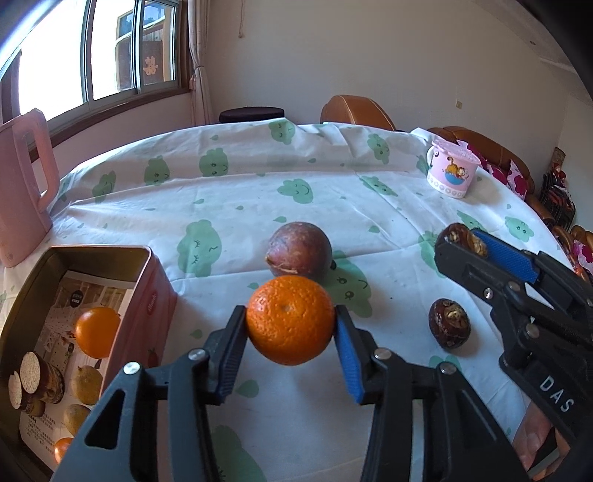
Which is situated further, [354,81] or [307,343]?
[354,81]

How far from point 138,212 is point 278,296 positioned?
22.6 centimetres

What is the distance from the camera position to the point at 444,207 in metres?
0.291

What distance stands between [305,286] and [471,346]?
6.04 inches

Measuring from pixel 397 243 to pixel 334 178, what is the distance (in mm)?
150

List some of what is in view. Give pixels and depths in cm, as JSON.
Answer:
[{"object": "purple-brown passion fruit", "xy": [299, 250], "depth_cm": 14.6}, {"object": "pink tin box", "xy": [148, 282], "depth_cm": 11.7}]

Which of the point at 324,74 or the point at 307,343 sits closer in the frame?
the point at 307,343

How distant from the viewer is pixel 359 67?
1.628m

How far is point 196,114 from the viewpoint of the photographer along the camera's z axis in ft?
5.791

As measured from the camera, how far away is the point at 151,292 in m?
0.120

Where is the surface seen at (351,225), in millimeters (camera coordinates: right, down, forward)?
(65, -30, 232)

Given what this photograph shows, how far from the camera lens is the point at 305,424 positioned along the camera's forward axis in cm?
10.0

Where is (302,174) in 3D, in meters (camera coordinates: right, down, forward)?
(0.018, -0.116, 0.319)

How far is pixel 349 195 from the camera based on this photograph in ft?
0.919

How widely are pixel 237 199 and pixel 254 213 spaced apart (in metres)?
0.038

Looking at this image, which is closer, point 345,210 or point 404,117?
point 345,210

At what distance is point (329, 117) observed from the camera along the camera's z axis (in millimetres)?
1508

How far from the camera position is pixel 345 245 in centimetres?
21.0
